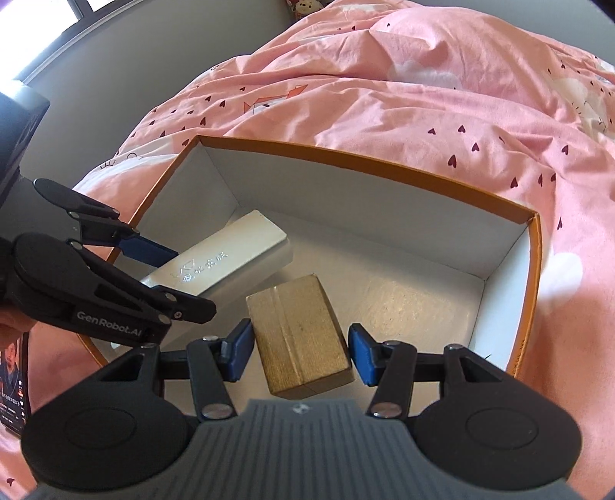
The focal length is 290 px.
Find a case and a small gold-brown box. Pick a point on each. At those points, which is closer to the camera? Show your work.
Case: pixel (227, 265), depth: about 20.3 cm
Small gold-brown box: pixel (298, 337), depth: about 13.8 cm
Depths: 13.8 < 20.3
Answer: small gold-brown box
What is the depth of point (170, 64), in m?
1.07
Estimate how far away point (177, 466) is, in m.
0.04
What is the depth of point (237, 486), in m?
0.03
